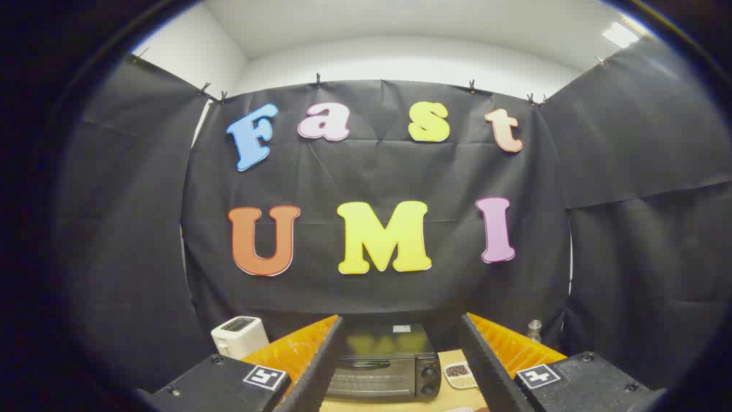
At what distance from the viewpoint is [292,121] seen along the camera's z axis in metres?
0.981

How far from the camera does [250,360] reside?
2.97 inches

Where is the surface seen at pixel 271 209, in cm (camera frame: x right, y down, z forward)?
(-38.2, 0.9, 88.8)

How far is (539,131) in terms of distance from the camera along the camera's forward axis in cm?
92.0

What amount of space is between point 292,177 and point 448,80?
0.967 metres

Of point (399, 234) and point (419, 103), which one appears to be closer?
point (399, 234)

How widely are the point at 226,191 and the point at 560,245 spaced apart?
60.90 inches

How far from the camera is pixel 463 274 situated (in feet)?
2.636

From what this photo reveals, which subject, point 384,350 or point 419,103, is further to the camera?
point 419,103

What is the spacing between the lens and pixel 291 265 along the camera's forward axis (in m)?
0.834

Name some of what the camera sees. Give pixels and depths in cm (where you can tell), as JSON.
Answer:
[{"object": "small white dish", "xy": [460, 375], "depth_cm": 46.9}, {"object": "black toaster oven", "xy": [384, 368]}, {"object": "white pop-up toaster", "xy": [239, 335], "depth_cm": 53.3}, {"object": "small shaker", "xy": [533, 329], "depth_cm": 45.5}]

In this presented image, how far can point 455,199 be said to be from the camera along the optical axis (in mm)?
886

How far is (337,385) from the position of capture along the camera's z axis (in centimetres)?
44.1

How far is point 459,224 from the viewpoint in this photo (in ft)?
2.814

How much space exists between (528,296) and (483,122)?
0.964m

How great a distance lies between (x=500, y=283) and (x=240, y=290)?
108.2 cm

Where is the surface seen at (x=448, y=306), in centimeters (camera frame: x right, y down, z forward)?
(30.6, 44.1, 77.4)
